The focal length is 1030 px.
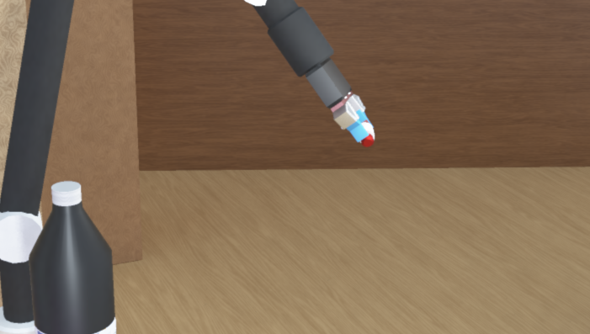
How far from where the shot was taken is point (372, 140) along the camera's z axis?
141.2 cm

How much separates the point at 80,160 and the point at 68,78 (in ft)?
0.799

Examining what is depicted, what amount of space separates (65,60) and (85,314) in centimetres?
183.0

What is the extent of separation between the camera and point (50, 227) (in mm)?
1072

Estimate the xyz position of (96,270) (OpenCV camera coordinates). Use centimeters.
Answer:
(-20.9, 10.9, 107.6)

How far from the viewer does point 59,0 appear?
48.19 inches

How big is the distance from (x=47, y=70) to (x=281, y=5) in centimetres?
33.1

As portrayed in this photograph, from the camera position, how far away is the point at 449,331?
2754 mm

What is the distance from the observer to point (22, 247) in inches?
51.43

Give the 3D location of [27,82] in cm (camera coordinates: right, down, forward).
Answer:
(-32.7, -10.4, 125.2)

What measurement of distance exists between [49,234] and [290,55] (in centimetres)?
46.9

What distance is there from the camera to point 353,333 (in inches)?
107.53

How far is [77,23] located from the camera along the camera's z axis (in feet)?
9.161

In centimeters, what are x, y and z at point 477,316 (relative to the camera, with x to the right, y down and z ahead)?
(50.2, 41.2, 283.1)

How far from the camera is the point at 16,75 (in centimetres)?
164.5

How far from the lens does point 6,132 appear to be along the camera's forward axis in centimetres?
166.9
